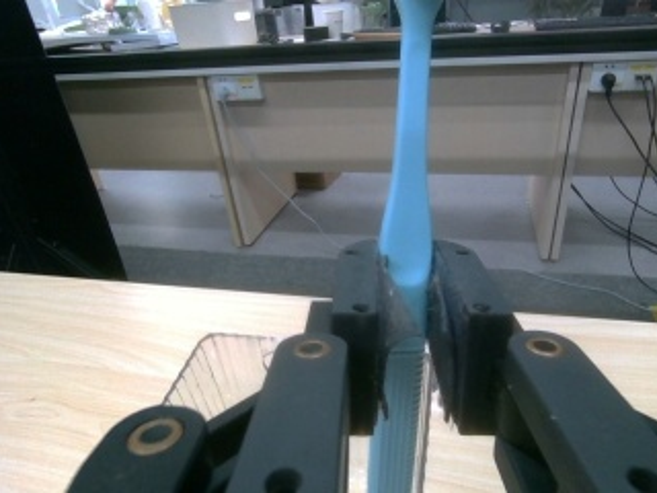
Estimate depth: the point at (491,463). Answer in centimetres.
26.4 centimetres
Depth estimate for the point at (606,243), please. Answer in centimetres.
164.2 centimetres
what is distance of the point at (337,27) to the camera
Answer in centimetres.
149.6 centimetres
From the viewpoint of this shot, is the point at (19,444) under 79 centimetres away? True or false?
true
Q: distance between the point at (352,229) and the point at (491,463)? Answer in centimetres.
166.5 centimetres
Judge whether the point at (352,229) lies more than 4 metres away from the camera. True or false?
false
